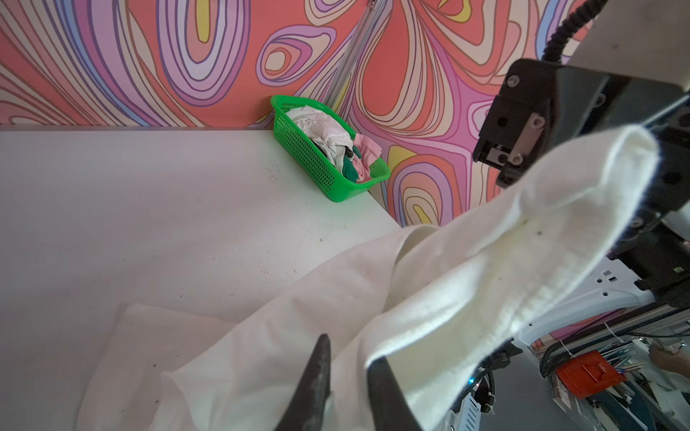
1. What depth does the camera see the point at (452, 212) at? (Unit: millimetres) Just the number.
748
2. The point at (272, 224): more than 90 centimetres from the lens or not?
No.
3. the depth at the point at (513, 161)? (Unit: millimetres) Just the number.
146
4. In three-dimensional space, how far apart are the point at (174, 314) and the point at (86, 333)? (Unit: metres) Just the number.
0.081
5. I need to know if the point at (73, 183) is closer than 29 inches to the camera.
Yes.
